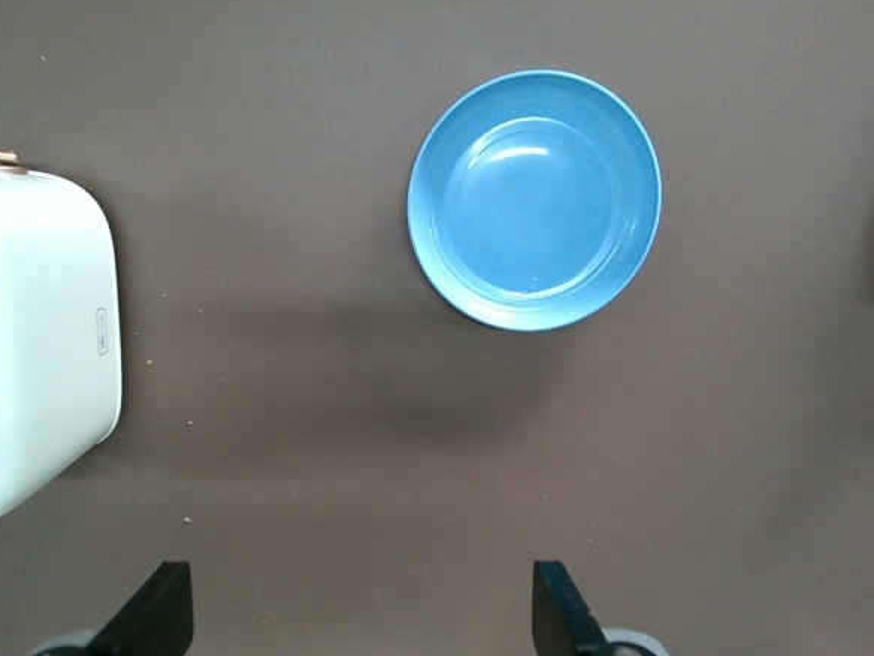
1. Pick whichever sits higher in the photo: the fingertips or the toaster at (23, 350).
the toaster at (23, 350)
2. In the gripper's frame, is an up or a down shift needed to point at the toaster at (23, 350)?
up
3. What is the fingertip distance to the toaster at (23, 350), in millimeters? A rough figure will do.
306
